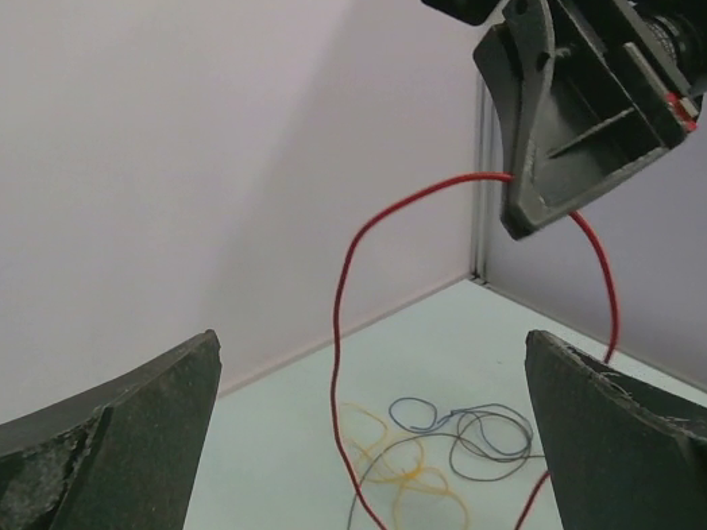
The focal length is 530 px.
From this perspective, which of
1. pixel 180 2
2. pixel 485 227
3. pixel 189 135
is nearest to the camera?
pixel 180 2

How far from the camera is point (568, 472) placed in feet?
0.376

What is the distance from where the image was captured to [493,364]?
87.4cm

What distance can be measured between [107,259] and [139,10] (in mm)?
307

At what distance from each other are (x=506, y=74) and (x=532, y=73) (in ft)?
0.071

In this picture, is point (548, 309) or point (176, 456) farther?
point (548, 309)

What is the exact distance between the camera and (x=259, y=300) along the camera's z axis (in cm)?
86.7

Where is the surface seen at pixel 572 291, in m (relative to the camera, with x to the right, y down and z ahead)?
(0.430, 0.053, 1.013)

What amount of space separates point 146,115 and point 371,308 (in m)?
0.540

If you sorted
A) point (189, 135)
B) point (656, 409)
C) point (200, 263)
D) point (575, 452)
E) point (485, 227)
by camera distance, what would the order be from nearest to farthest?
point (656, 409), point (575, 452), point (189, 135), point (200, 263), point (485, 227)

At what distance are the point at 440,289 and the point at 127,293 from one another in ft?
2.082

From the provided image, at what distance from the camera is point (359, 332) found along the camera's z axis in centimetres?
98.8

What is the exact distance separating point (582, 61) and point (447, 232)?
87.3 cm

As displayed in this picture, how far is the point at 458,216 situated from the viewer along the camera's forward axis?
110.9 centimetres

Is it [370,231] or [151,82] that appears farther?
[370,231]

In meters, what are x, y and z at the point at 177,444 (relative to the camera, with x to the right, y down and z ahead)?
(-0.040, 0.040, 0.119)

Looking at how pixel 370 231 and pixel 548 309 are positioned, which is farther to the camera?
pixel 548 309

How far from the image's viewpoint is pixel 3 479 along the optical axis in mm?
65

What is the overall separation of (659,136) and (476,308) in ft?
2.734

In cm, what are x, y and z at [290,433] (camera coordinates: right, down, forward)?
(-9.2, 24.8, 77.0)

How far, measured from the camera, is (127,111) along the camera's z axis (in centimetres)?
65.7

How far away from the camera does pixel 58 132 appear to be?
62.2cm

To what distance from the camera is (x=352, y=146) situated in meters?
0.876
